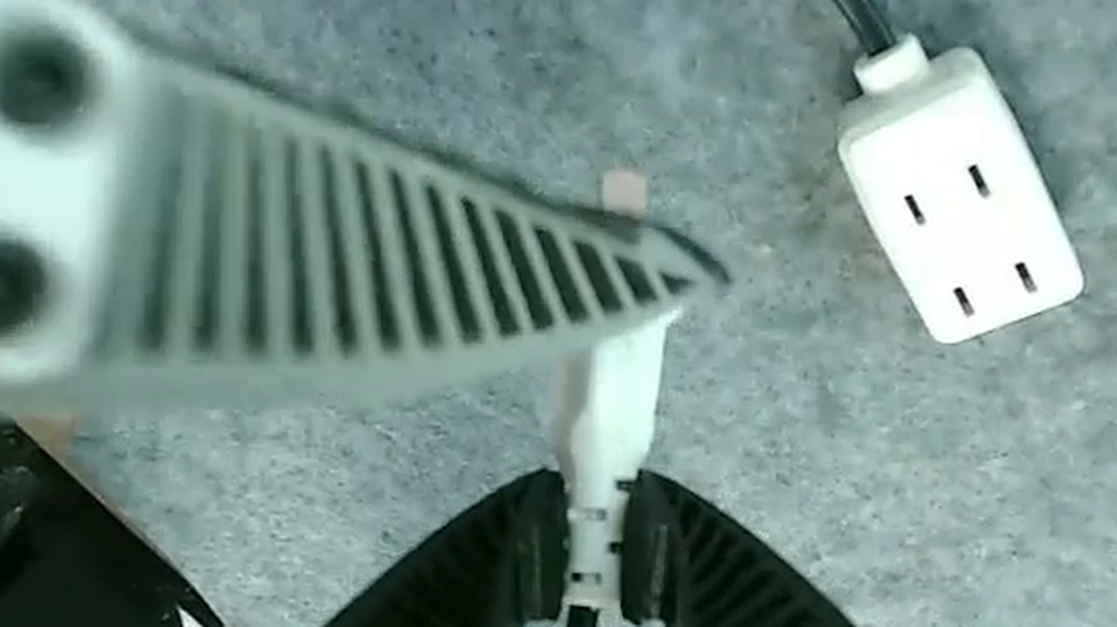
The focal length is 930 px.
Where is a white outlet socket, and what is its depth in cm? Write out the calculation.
Position in the image: (960, 224)
Opposite edges: (889, 52), (1009, 321)
Apparent size = √((1009 − 889)² + (321 − 52)²) = 295 px
Real size ≈ 5.5 cm
Distance from the camera = focal length × real size ÷ apparent size = 930 × 5.5 ÷ 295 = 17.3 cm
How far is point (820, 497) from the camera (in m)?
0.224
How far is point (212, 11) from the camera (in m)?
0.173
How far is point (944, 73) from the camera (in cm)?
16.2
